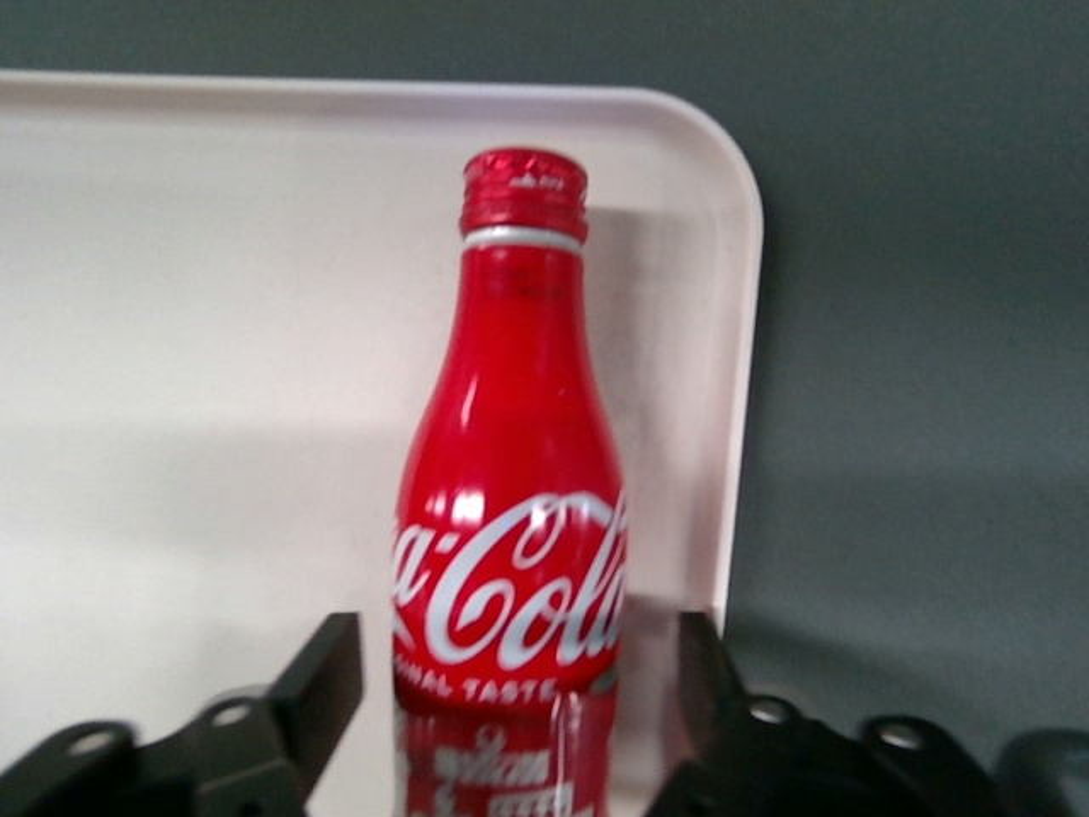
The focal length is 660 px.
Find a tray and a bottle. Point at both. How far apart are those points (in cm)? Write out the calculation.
Tray: pixel (228, 276), depth ≈ 19.0 cm
Bottle: pixel (513, 518), depth ≈ 12.9 cm
Gap across the image ≈ 10.5 cm
Depth gap = 19.0 - 12.9 = 6.1 cm
Total distance = √(gap across the image² + depth gap²) = √(10.5² + 6.1²) = 12.1 cm
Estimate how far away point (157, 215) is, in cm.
19.2
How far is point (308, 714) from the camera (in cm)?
11.4
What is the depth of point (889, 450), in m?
0.168
